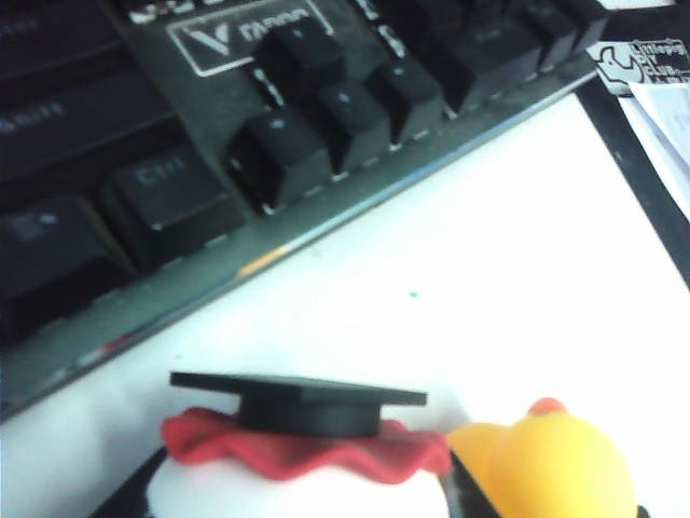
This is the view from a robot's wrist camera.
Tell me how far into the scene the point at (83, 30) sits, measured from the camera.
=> approximately 9.3 centimetres
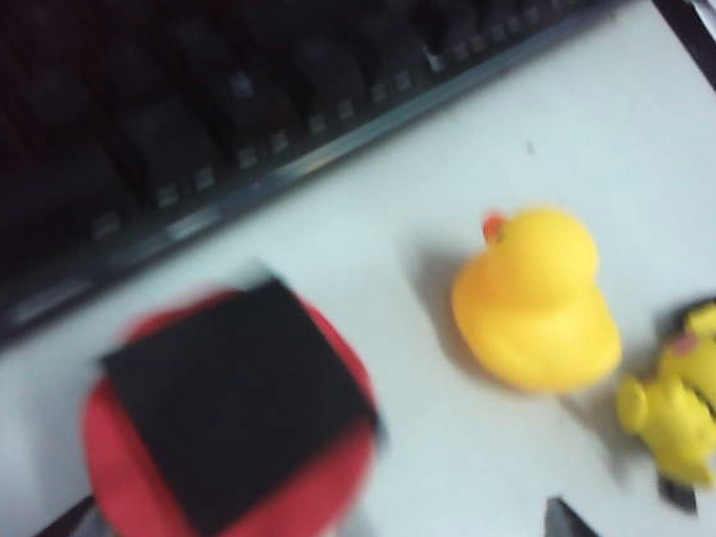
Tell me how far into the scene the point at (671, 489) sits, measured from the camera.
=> approximately 15.8 centimetres
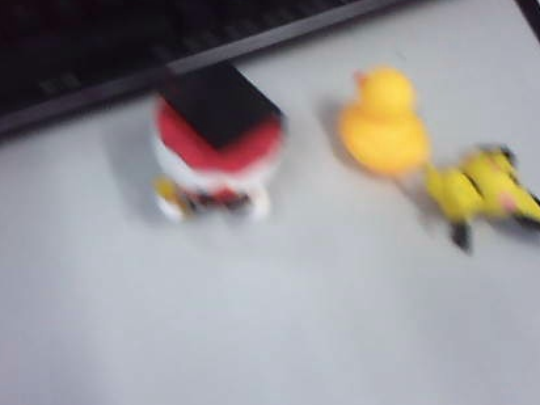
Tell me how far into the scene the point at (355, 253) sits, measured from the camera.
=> approximately 27.4 centimetres
